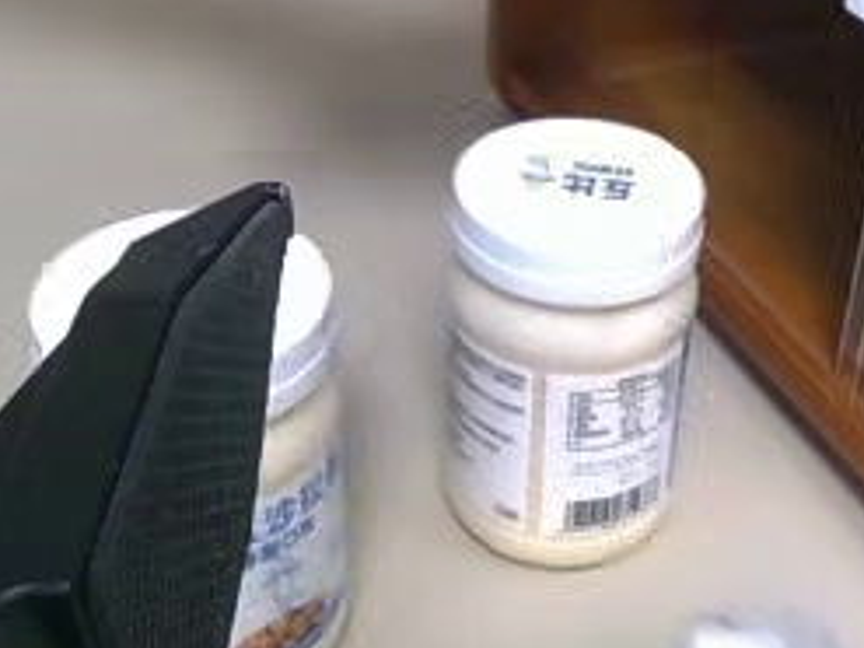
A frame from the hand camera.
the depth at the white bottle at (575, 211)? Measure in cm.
29.3 cm

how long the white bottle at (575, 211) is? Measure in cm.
10.3 cm

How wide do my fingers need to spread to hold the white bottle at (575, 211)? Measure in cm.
5.0 cm

